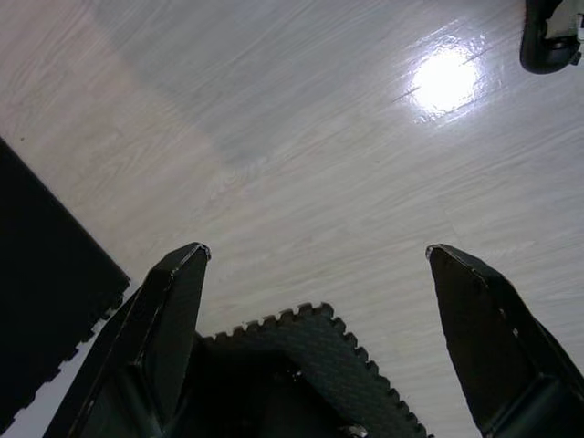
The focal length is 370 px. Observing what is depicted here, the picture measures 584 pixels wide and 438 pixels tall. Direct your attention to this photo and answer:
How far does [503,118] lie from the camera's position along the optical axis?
0.527 meters

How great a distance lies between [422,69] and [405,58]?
0.030 meters

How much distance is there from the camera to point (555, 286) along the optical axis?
633 millimetres

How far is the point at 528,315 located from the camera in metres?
0.074

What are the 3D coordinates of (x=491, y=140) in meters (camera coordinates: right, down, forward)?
(0.288, -0.112, 0.544)

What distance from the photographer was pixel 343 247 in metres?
0.704

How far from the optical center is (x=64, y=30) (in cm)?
63.3

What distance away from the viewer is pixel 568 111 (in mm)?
507

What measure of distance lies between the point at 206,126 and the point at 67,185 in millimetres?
388

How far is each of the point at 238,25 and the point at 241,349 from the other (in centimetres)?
70.5

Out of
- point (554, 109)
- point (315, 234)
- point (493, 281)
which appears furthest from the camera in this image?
point (315, 234)

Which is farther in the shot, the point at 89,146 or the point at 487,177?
the point at 89,146

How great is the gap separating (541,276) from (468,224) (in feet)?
0.513

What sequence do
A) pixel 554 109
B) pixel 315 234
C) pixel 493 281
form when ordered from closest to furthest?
1. pixel 493 281
2. pixel 554 109
3. pixel 315 234

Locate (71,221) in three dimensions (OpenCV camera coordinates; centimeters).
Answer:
(-50.8, 0.9, 84.4)

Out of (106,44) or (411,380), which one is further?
(411,380)

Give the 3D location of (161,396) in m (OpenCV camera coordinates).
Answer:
(-0.026, 0.035, 0.073)

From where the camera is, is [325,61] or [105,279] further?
[105,279]

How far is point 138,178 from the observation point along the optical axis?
750 millimetres

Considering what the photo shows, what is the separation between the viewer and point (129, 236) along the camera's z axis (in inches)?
32.87

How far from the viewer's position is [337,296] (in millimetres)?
771

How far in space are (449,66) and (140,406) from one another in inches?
22.41

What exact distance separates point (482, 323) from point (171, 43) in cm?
64.7
